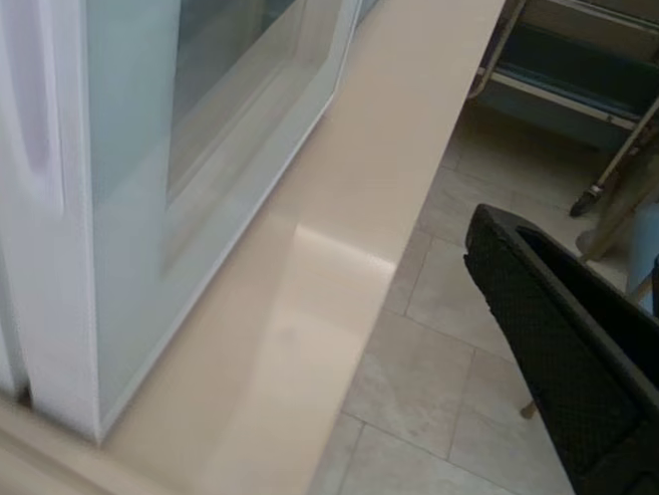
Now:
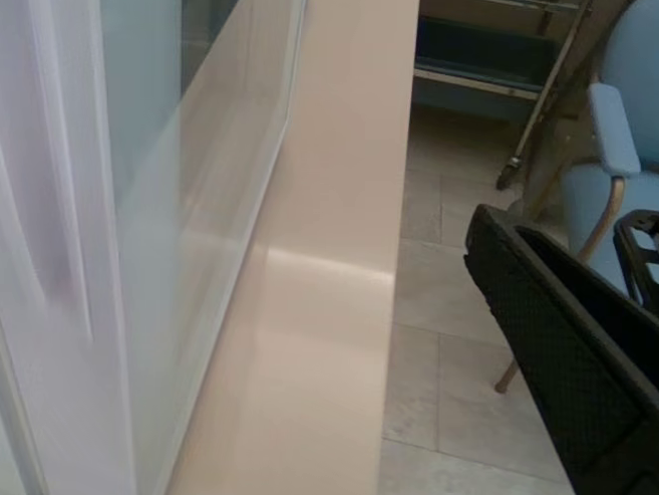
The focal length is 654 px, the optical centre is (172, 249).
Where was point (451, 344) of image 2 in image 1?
[486, 361]
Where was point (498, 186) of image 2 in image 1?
[571, 212]
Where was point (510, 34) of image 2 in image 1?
[618, 57]
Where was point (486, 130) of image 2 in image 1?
[574, 153]
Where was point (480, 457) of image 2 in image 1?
[490, 475]
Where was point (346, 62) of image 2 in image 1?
[413, 50]
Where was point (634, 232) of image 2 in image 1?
out of view
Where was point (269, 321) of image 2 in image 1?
[270, 274]
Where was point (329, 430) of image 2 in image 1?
[300, 378]
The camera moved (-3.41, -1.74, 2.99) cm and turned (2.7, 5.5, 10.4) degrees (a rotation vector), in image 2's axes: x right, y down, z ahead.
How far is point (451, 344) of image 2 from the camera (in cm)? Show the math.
Match in image 1: (486, 361)
Lens distortion: small
With the camera's turn undone = (486, 361) rotated by (-2.7, -5.5, -10.4) degrees = (431, 336)
Shift in x = 431 - 451 = -20 px
Pixels from centre = 431 - 172 = 259 px
Depth = (focal length * move right - pixels from centre * move ahead) / shift = (654 * (-3.41) - 259 * 2.99) / (-20) = (-2230.14 - 774.41) / (-20) = -3004.55 / (-20) = 150.2 cm
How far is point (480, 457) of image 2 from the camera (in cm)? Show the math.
Match in image 1: (490, 475)
Lens distortion: small
With the camera's turn undone = (490, 475) rotated by (-2.7, -5.5, -10.4) degrees = (457, 445)
Shift in x = 457 - 480 = -23 px
Pixels from centre = 457 - 172 = 285 px
Depth = (focal length * move right - pixels from centre * move ahead) / shift = (654 * (-3.41) - 285 * 2.99) / (-23) = (-2230.14 - 852.15) / (-23) = -3082.29 / (-23) = 134.0 cm
